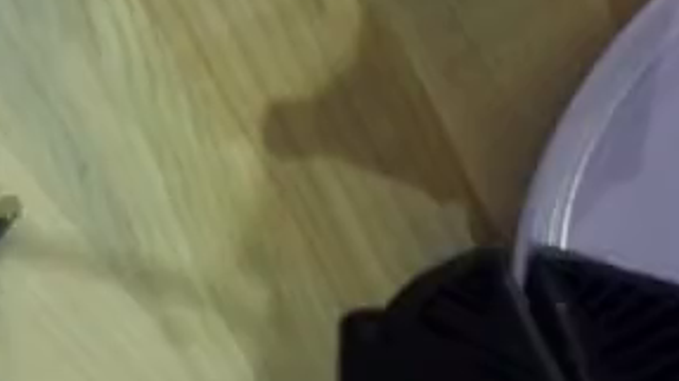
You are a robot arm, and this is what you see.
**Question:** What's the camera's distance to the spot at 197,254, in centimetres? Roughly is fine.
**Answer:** 22 cm.

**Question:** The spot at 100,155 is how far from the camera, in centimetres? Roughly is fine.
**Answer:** 20 cm.

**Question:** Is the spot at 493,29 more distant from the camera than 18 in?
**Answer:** No.

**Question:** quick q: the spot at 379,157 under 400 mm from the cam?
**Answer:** Yes.

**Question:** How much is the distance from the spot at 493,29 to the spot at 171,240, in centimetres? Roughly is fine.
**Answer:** 9 cm.

